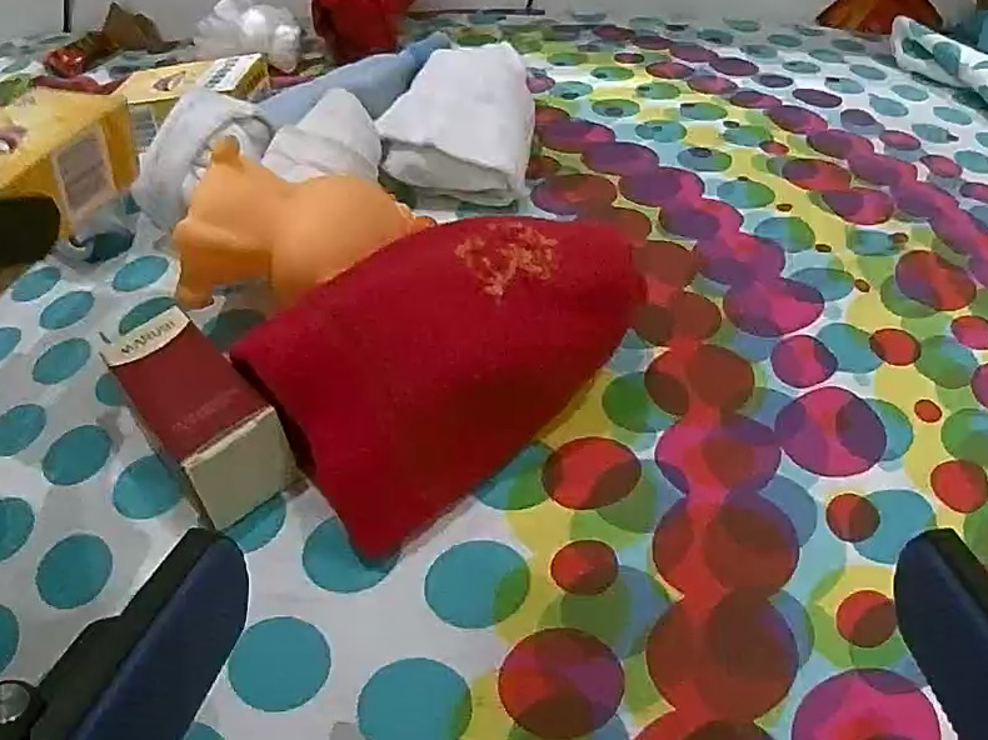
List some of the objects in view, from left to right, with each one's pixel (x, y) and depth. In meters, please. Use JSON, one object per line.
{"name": "yellow box", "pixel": [150, 94], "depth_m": 0.350}
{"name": "dark red small box", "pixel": [230, 448], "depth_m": 0.170}
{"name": "orange plastic toy", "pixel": [243, 221], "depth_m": 0.212}
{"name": "red cloth", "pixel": [405, 380], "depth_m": 0.177}

